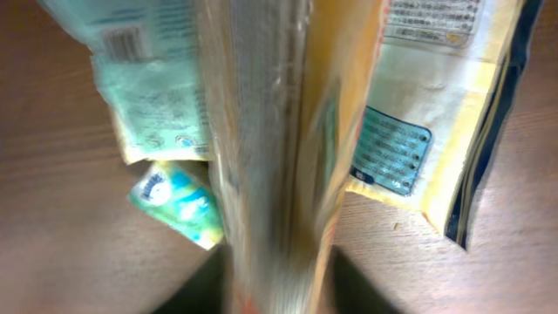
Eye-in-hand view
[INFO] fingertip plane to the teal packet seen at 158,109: 7.8 centimeters.
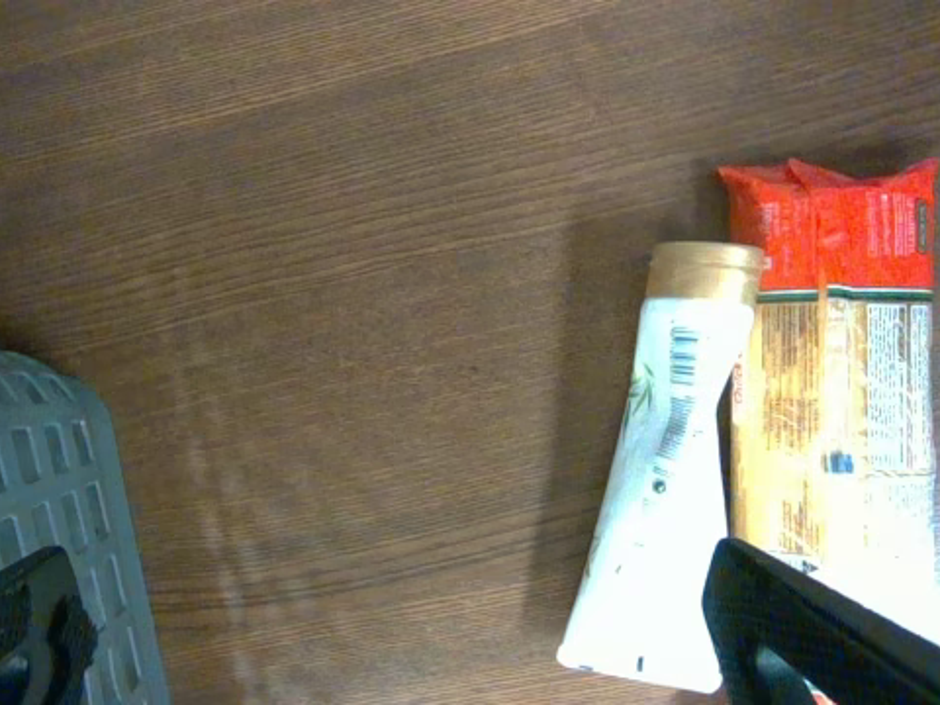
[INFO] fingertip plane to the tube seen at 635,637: 14.6 centimeters.
